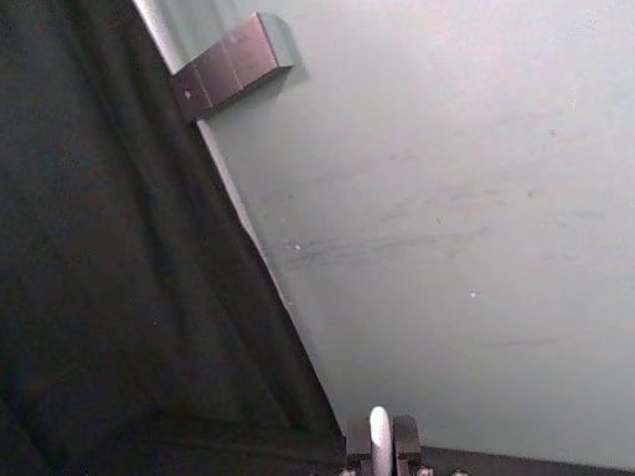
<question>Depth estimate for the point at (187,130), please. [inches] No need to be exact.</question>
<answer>37 in</answer>
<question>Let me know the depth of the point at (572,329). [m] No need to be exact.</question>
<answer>0.67 m</answer>
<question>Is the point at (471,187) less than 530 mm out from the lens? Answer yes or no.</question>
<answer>no</answer>
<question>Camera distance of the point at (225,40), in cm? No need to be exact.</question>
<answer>81 cm</answer>
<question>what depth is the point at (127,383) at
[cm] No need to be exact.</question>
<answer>92 cm</answer>
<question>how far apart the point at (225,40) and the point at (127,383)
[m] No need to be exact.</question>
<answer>0.63 m</answer>
